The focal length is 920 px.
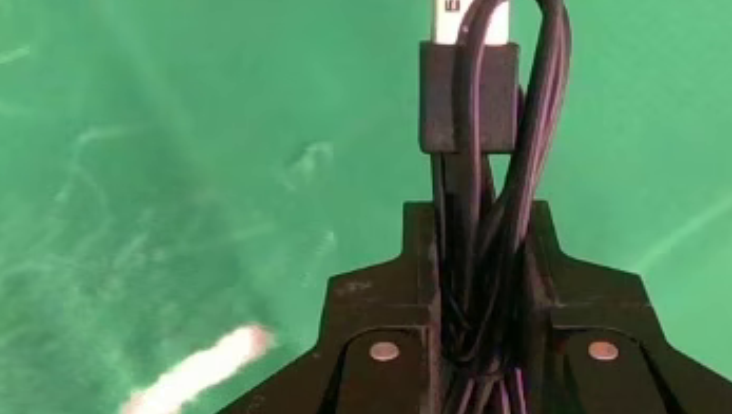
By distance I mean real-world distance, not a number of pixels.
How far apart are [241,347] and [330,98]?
70 millimetres

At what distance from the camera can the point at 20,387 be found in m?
0.23

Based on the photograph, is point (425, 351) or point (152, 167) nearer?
point (425, 351)

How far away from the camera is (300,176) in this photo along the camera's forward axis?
24.6 centimetres

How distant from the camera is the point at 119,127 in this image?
24.1cm

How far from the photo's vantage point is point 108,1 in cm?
24.4

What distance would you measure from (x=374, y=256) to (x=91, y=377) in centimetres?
7.8

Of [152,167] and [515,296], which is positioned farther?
[152,167]

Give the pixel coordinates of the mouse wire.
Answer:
[490, 138]

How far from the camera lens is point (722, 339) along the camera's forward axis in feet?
0.84

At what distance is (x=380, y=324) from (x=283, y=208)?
12.8 centimetres

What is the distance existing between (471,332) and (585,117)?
0.13 metres

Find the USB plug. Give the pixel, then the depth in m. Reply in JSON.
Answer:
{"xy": [471, 11], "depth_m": 0.142}

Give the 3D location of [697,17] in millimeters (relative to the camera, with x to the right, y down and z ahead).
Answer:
(97, -55, 263)

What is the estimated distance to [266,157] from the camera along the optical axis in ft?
0.81

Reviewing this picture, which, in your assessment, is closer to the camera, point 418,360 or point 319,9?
point 418,360

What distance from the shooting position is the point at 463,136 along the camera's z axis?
0.14m

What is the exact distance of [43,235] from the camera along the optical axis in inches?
9.33

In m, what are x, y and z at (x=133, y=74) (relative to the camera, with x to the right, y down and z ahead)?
(-0.060, -0.034, 0.243)
